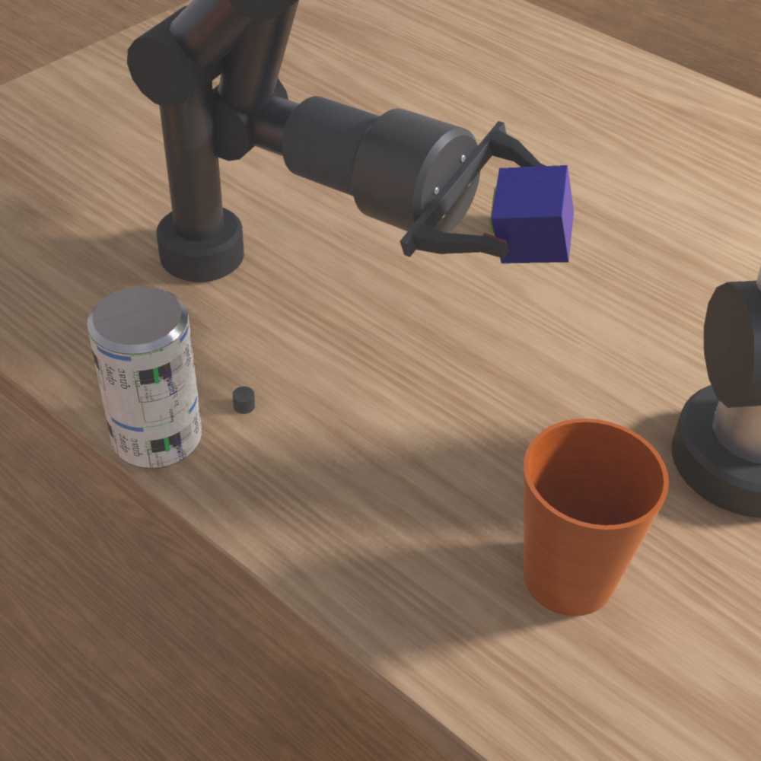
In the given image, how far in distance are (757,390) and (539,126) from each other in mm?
511

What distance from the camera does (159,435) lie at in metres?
0.79

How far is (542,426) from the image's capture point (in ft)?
2.81

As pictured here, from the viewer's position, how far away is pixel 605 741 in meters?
0.68

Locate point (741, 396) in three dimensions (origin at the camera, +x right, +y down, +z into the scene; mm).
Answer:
(232, 10, 726)

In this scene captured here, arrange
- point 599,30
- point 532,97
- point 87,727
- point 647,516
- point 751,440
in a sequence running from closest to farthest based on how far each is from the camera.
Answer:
point 647,516
point 751,440
point 532,97
point 87,727
point 599,30

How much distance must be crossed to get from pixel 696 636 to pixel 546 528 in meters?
0.14

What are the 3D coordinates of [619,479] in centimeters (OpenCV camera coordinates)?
(15.4, 6.4, 72.6)

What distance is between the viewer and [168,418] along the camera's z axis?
778 mm

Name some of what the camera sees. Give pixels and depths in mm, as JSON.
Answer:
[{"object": "cap", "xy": [243, 399], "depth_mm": 846}, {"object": "can", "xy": [146, 375], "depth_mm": 743}]

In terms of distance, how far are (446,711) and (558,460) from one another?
6.77 inches

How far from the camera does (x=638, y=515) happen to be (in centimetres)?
71.5

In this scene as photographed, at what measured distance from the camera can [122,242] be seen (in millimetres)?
995

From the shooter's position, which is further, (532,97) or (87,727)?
(87,727)

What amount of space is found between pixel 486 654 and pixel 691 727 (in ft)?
0.43

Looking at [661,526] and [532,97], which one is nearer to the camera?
[661,526]

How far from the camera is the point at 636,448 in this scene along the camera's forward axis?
705mm

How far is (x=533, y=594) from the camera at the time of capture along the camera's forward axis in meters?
0.74
